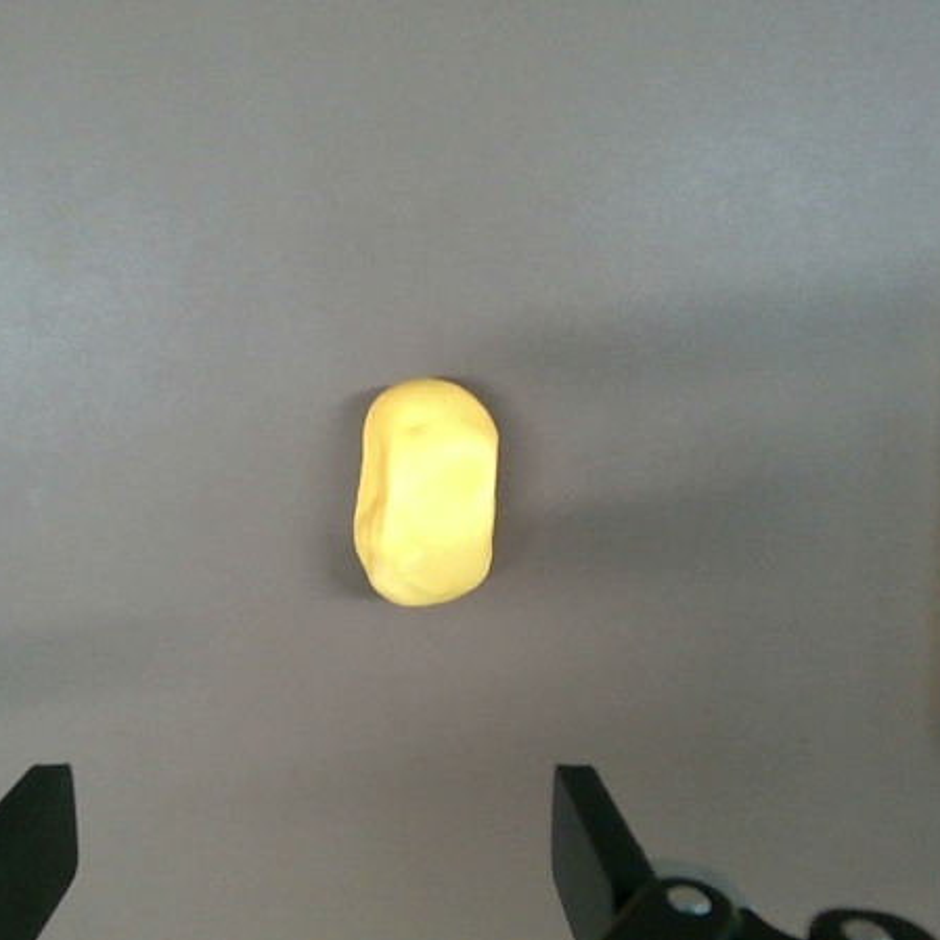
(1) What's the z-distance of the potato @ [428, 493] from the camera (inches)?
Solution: 12.0 inches
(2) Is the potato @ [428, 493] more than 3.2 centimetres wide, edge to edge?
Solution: Yes
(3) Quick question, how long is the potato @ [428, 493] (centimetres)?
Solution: 8.9 centimetres
